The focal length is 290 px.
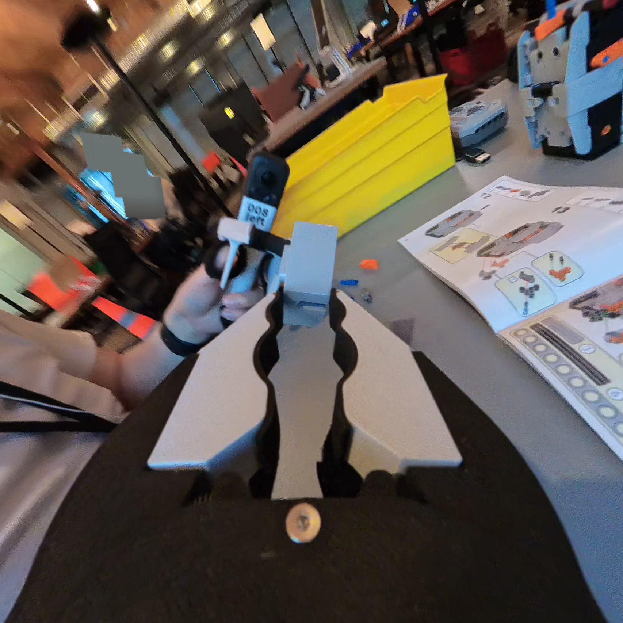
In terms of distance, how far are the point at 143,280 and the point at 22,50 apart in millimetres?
4807

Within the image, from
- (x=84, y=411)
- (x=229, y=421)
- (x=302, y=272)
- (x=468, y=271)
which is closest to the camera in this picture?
(x=229, y=421)

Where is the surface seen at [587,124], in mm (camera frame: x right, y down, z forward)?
(227, -154, 249)

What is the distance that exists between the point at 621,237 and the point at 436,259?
11.8 centimetres

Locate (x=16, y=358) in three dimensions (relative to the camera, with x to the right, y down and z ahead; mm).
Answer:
(-302, 49, 296)

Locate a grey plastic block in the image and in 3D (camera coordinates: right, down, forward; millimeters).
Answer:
[309, 263], at (-1, -24, 148)

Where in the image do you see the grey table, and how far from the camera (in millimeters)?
(502, 398), 166 millimeters

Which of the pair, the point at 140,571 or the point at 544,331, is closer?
the point at 140,571

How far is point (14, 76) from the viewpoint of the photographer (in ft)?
15.105

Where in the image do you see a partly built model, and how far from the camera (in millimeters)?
(580,77), 229 millimeters

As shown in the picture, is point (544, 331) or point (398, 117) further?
point (398, 117)

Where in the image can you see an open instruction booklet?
(565, 290)

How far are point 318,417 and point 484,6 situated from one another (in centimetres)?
459.8

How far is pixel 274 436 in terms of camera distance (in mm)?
230

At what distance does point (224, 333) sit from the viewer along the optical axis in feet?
0.336

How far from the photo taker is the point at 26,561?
20.7cm

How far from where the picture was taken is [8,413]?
0.823ft

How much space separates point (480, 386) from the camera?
17.8cm

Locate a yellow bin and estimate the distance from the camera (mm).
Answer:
(367,165), 380 mm

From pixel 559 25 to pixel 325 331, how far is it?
0.301m

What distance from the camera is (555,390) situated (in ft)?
0.511

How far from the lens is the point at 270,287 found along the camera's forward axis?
10.94 inches
